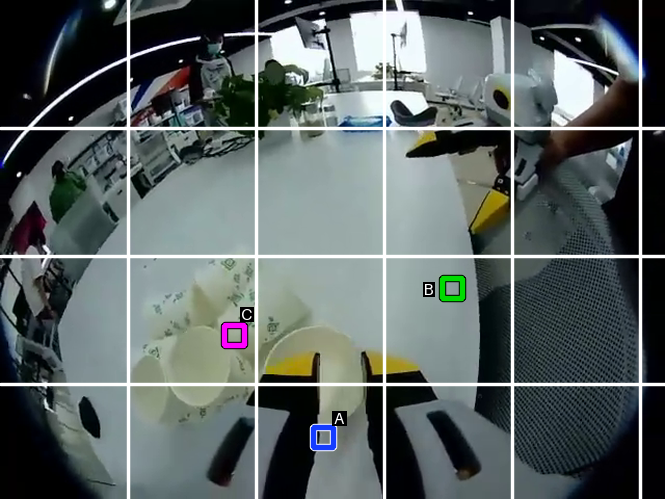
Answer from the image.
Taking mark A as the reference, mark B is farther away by 9.1 centimeters.
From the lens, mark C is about 18.8 centimeters away.
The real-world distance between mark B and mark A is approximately 22.2 centimeters.
